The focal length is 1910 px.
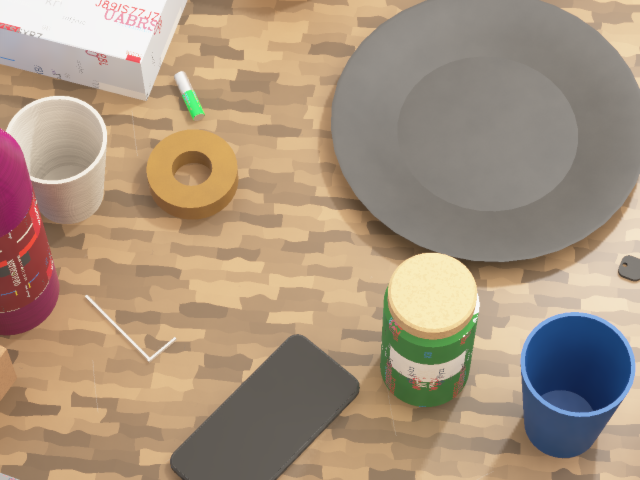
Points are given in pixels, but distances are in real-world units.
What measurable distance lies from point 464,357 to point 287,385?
0.143 m

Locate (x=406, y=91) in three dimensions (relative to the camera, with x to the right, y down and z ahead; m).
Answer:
(0.070, -0.121, 1.552)

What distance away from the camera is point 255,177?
59.86 inches

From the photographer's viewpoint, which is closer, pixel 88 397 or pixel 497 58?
pixel 88 397

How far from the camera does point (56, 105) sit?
1.463 metres

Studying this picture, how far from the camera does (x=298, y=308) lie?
1466mm

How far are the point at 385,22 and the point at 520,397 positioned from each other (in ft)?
1.115

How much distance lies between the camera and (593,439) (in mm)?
1382

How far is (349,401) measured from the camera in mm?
1422

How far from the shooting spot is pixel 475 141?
1531mm

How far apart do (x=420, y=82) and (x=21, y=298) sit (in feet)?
1.239

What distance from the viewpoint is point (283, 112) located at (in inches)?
60.99

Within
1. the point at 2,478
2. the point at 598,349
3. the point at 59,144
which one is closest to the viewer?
the point at 2,478

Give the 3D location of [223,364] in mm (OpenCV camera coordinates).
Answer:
(-73, 94, 1444)

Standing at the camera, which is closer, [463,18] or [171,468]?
[171,468]

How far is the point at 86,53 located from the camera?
1.516 metres

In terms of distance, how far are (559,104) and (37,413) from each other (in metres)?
0.486
